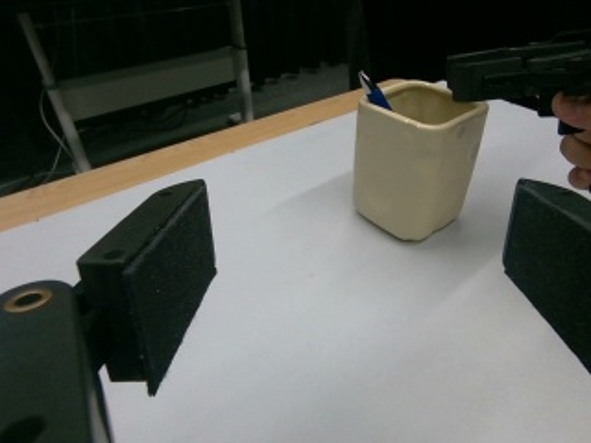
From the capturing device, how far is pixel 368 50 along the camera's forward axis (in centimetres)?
149.1

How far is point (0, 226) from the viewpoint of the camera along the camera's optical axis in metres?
0.410

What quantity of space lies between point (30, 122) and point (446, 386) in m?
1.816

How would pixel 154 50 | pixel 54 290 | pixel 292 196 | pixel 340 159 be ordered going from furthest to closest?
pixel 154 50 → pixel 340 159 → pixel 292 196 → pixel 54 290

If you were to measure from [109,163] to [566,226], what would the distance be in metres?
1.950

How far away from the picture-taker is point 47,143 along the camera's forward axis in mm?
1677

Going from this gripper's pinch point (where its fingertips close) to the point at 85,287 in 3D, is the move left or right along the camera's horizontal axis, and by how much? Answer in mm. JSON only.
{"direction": "left", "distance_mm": 51}

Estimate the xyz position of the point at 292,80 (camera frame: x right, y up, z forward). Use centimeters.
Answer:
(-1.2, 88.7, 252.9)

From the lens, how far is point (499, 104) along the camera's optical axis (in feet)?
1.871

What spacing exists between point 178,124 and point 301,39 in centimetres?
94.3

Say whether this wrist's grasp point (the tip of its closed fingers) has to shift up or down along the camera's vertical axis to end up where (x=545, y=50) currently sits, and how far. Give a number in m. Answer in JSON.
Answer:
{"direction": "up", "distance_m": 0.110}

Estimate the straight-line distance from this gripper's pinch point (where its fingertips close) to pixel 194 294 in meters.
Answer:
0.045

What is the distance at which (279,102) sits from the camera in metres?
2.238

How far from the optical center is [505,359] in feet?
0.792

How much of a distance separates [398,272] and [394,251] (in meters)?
0.024

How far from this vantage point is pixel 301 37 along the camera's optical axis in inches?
95.71

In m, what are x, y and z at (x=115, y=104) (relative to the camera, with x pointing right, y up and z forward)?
(-0.703, 0.461, 1.642)

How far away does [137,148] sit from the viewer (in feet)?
6.259

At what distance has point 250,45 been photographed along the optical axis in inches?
89.19

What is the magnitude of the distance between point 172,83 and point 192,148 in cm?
135.0

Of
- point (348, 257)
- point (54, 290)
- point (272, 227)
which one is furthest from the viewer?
point (272, 227)

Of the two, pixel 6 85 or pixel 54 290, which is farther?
pixel 6 85

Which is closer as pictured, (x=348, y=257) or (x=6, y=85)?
(x=348, y=257)

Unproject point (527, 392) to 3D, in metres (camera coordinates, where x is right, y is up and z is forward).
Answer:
(0.136, -0.101, 0.223)

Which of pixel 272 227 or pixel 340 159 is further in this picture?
pixel 340 159

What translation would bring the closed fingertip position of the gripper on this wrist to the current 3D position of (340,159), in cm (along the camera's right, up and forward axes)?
(3.8, 6.6, 35.1)
